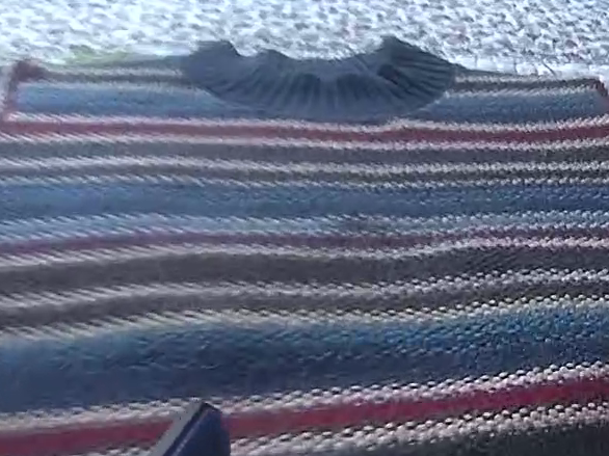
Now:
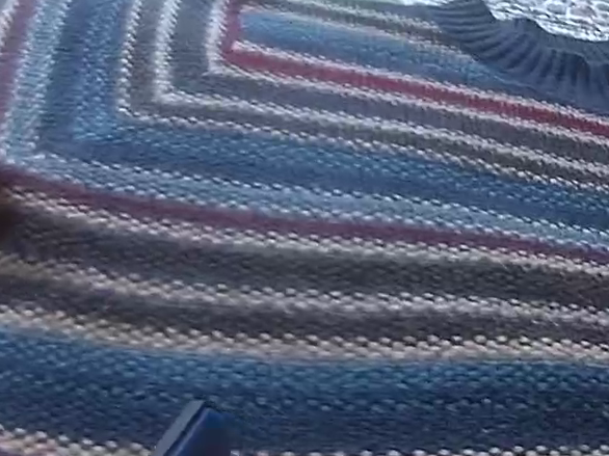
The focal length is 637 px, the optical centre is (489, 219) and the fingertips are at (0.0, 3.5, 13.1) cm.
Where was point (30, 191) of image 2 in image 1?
out of view
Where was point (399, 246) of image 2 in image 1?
[103, 253]
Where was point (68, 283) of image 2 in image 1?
out of view
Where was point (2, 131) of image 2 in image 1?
out of view
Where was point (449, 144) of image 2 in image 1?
[166, 168]
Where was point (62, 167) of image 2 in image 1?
out of view
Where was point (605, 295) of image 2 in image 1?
[277, 270]
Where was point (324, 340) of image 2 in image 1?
[37, 329]
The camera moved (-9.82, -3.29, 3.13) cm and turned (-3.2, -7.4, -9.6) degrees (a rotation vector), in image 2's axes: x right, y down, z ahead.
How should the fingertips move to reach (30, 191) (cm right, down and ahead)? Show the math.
In image 1: out of view, so can't triangulate
Depth by eye ~ 16.9 cm
Right of the camera ~ -15.0 cm
Down from the camera ~ -0.9 cm
Offset = (right, down, depth) - fingertips = (-15.0, -0.9, 16.9) - (0.0, 3.5, 13.1) = (-15.0, -4.4, 3.8) cm
Is that point where the fingertips would close? no
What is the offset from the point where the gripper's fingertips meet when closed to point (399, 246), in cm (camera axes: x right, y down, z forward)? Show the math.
In image 1: (103, 253)
Lens distortion: too large to triangulate
Depth by eye ~ 21.5 cm
Right of the camera = (x - centre x) * depth / focal length = (399 - 489) * 21.5 / 637 = -3.0 cm
Down from the camera = (y - centre y) * depth / focal length = (246 - 219) * 21.5 / 637 = 0.9 cm
Offset = (right, down, depth) - fingertips = (-3.0, 0.9, 21.5) - (0.0, 3.5, 13.1) = (-3.0, -2.6, 8.4) cm
Is that point where the fingertips would close? no
